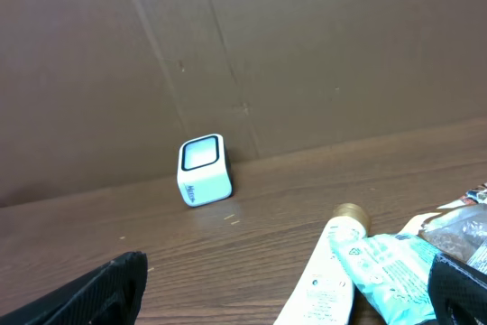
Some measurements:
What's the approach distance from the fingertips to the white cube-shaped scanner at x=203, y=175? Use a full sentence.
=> Moving straight along its axis, the tool tip reaches the level of the white cube-shaped scanner at x=203, y=175 after 15.2 inches.
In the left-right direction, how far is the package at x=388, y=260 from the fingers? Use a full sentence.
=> The sideways correction needed to align the end effector with the package at x=388, y=260 is 3.4 inches to the right.
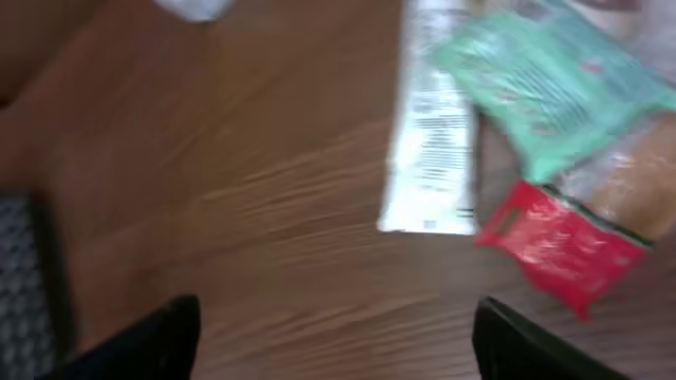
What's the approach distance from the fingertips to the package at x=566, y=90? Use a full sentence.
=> Moving straight along its axis, the tool tip reaches the level of the package at x=566, y=90 after 5.2 inches.
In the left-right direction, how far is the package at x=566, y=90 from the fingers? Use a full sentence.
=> The sideways correction needed to align the end effector with the package at x=566, y=90 is 5.3 inches to the right.
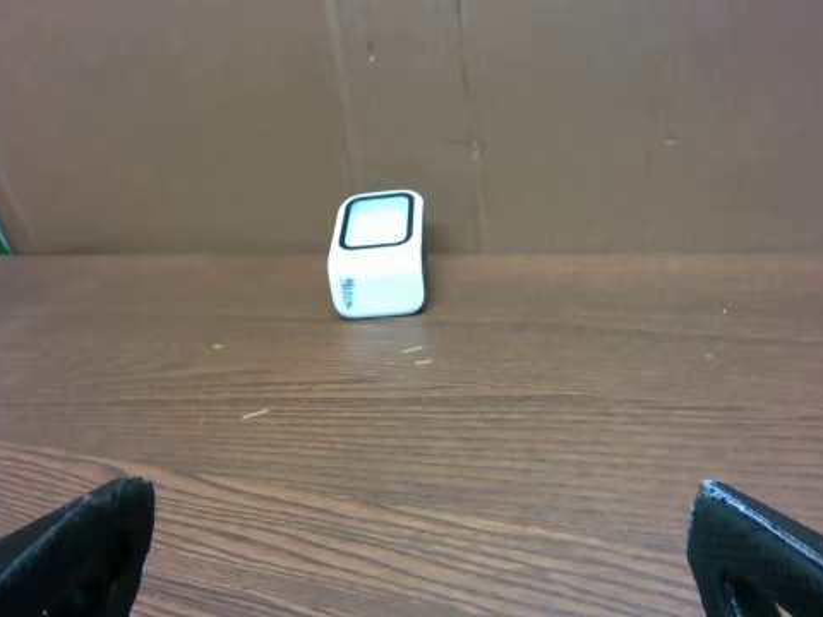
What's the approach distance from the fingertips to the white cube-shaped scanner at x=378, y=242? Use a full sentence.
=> Moving straight along its axis, the tool tip reaches the level of the white cube-shaped scanner at x=378, y=242 after 17.2 inches.
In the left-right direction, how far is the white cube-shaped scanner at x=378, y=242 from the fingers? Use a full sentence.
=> The sideways correction needed to align the end effector with the white cube-shaped scanner at x=378, y=242 is 1.6 inches to the left.
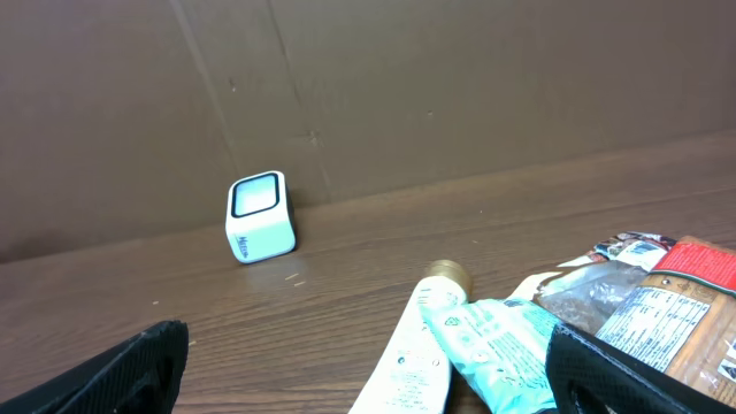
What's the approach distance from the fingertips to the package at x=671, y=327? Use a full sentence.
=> Moving straight along its axis, the tool tip reaches the level of the package at x=671, y=327 after 4.2 inches.
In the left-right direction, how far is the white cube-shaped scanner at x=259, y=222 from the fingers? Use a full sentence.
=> The sideways correction needed to align the end effector with the white cube-shaped scanner at x=259, y=222 is 5.8 inches to the left.
